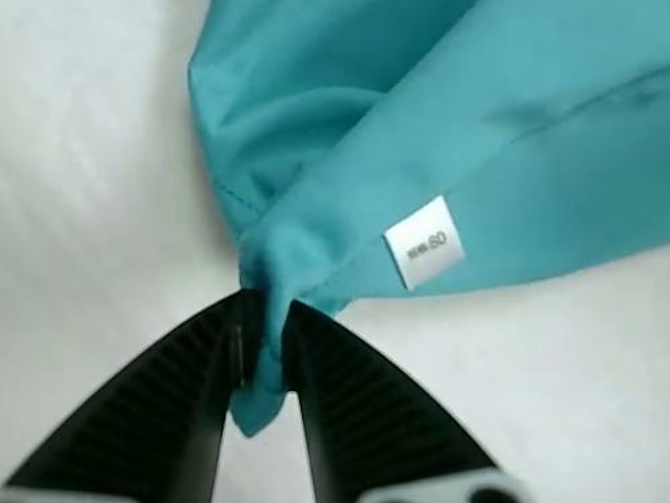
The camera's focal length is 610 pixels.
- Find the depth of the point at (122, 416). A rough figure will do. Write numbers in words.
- nine centimetres
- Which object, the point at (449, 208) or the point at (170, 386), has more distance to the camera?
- the point at (449, 208)
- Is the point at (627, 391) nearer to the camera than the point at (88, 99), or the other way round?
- the point at (88, 99)
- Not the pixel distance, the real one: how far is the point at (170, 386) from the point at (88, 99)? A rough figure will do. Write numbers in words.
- eight centimetres
